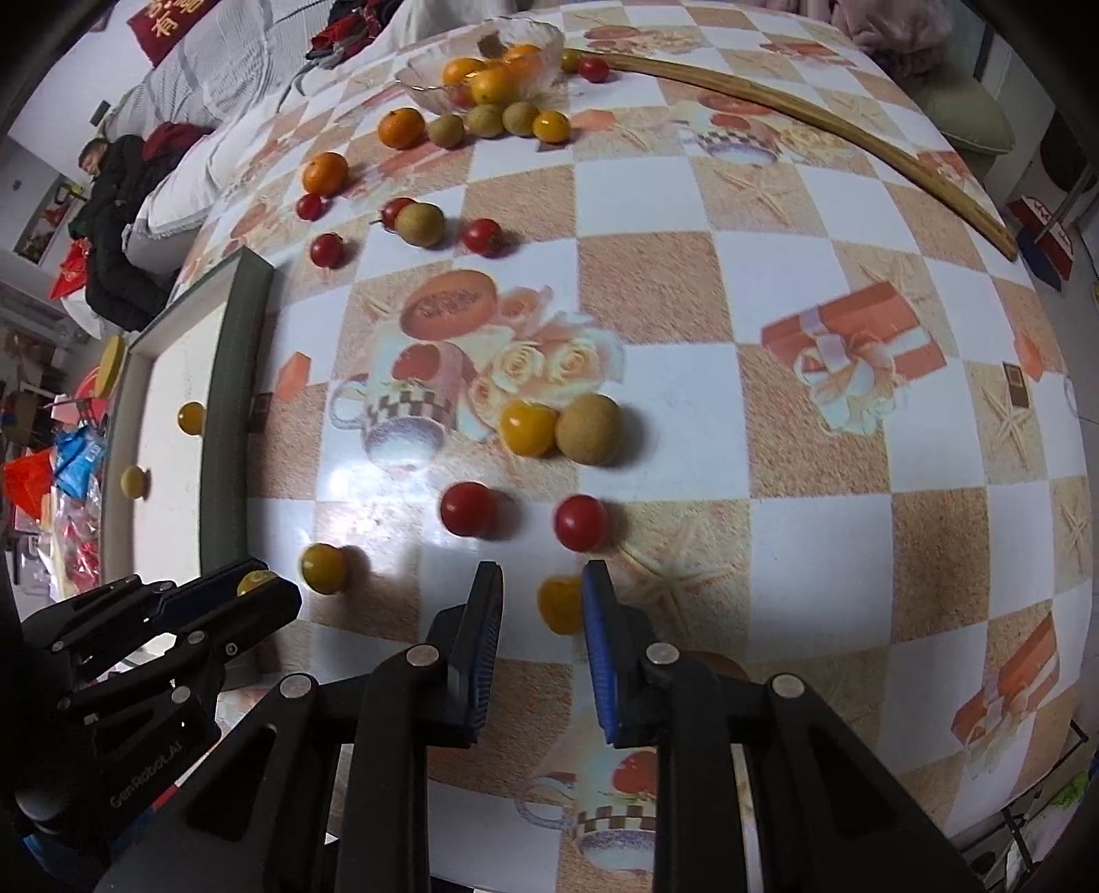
<question>Before I do anything, I need to know how wide the red cherry tomato at pixel column 582, row 516 is. No need to be exact. Say it as you would aloud.</question>
<answer>Two centimetres.</answer>
<question>How far into the scene is the yellow tomato at pixel column 528, row 426, counting from the camera? No need to be exact. Say it as you would aloud.</question>
<answer>Fifteen centimetres.</answer>
<question>What's the range from the camera to the red cherry tomato at pixel column 582, row 516? No need to be exact. Say it as you would aloud.</question>
<answer>Fourteen centimetres.</answer>
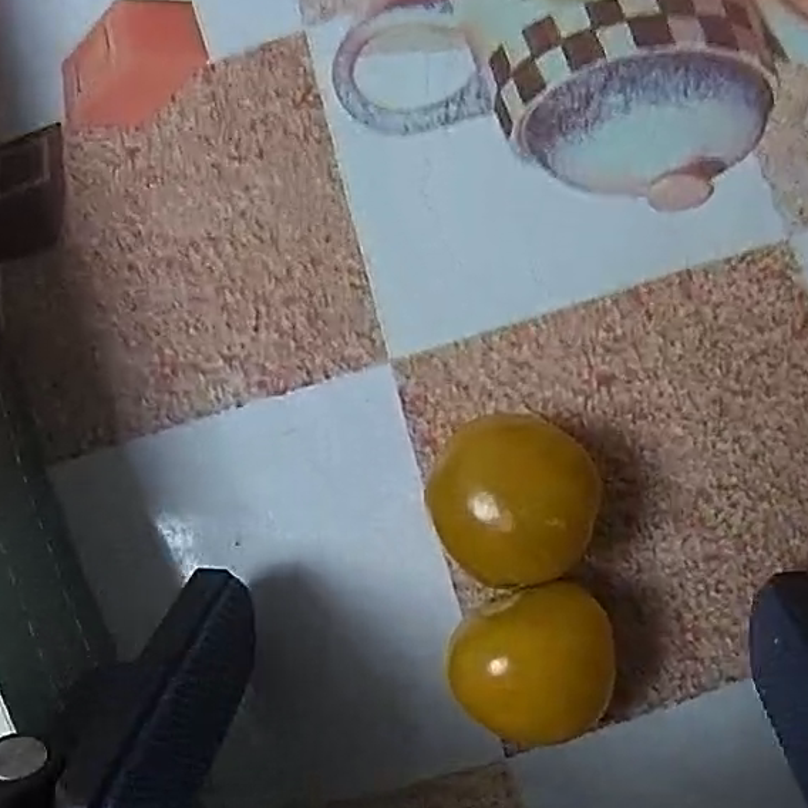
<question>Before I do anything, I need to know how wide the yellow cherry tomato at pixel column 531, row 662 is. No need to be exact. Say it as you would aloud.</question>
<answer>Two centimetres.</answer>
<question>How far into the scene is the yellow cherry tomato at pixel column 531, row 662, counting from the camera? No need to be exact. Say it as you would aloud.</question>
<answer>Ten centimetres.</answer>
